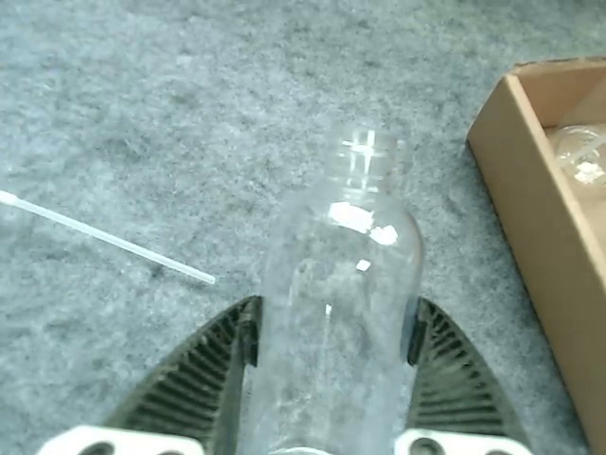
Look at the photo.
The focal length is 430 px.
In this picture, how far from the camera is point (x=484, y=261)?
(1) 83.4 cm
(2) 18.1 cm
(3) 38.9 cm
2
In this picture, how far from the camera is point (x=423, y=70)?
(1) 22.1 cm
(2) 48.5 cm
1
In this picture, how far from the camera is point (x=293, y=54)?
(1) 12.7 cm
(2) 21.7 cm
2
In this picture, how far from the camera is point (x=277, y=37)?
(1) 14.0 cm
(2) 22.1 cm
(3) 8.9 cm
2
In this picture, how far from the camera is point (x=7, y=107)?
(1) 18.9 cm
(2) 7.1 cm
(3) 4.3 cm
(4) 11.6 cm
1
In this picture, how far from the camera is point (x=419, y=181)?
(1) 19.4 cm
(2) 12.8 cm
1
